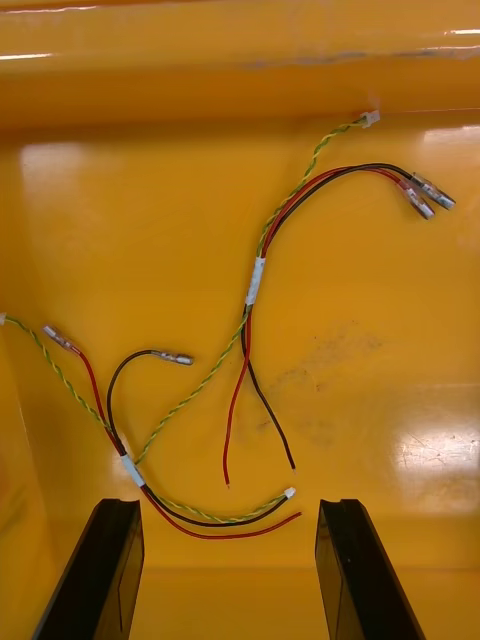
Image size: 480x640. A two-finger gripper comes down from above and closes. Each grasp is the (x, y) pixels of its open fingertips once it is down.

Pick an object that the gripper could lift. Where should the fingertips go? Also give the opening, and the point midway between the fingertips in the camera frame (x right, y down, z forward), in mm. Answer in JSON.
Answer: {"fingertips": [[107, 459], [147, 440]], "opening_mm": 28, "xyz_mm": [-60, 75, 226]}

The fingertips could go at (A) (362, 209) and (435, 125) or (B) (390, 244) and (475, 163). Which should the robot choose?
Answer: B

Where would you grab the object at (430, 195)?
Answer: [[393, 241], [471, 166]]

